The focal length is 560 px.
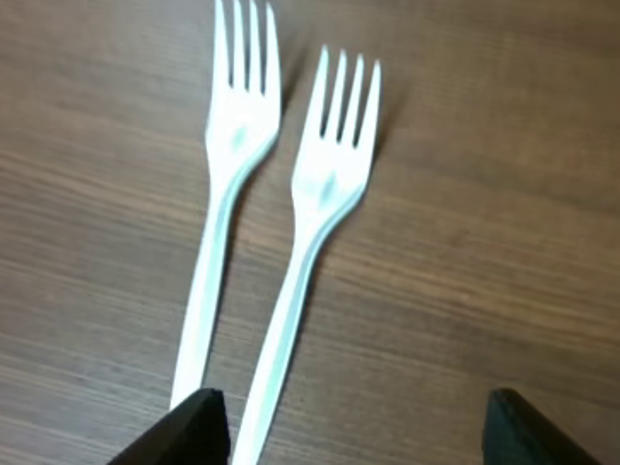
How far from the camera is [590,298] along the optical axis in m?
0.19

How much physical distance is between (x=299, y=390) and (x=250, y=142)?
9.7 centimetres

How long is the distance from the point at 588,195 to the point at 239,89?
130 mm

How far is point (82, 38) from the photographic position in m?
0.22

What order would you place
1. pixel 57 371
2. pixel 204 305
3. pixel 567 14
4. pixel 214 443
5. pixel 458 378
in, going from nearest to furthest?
1. pixel 214 443
2. pixel 567 14
3. pixel 458 378
4. pixel 204 305
5. pixel 57 371

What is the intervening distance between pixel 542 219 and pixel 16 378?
0.23m

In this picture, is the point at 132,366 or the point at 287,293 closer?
the point at 287,293

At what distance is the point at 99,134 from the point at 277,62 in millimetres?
79

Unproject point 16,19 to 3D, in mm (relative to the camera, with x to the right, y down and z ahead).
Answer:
(-117, -86, 231)

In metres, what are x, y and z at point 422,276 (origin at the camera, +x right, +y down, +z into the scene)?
(0.042, 0.016, 0.201)

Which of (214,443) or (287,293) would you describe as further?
(287,293)

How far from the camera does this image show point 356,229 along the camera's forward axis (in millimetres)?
205

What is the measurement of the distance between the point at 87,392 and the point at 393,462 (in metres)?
0.13

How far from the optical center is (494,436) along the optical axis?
87 mm

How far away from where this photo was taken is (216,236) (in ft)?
0.71

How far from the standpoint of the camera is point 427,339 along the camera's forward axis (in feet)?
0.67

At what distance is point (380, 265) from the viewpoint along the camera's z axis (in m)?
0.20

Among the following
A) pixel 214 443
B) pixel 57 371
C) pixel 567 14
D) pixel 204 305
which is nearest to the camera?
pixel 214 443

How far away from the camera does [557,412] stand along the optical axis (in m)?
0.19

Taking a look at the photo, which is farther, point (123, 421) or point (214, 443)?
point (123, 421)

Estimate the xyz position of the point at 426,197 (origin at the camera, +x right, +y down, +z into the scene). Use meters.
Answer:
(0.042, -0.013, 0.197)

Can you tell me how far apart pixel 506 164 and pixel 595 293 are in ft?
0.18

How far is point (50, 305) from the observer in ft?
0.80
